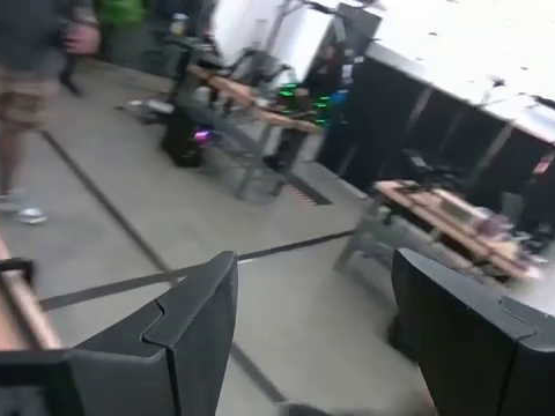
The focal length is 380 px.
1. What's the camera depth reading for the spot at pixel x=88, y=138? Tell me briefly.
Close to 3.57 metres.
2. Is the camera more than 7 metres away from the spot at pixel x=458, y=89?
No.
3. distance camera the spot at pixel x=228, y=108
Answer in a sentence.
It's roughly 3.97 metres from the lens.
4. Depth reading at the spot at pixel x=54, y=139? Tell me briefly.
3.26 metres or so.
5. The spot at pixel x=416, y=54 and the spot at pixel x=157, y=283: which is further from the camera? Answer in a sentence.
The spot at pixel x=416, y=54 is farther.
